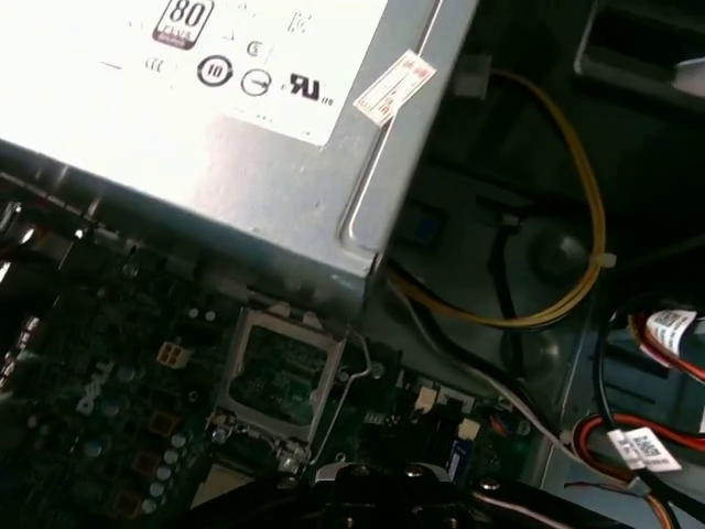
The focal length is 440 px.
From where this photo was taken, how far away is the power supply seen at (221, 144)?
3.1 in

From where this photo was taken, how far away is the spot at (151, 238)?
7.9 in

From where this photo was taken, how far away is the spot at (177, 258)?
9.0 in

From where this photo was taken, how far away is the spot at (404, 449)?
7.7 in

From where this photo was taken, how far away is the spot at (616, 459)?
7.2 in

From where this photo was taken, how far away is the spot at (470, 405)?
8.0 in

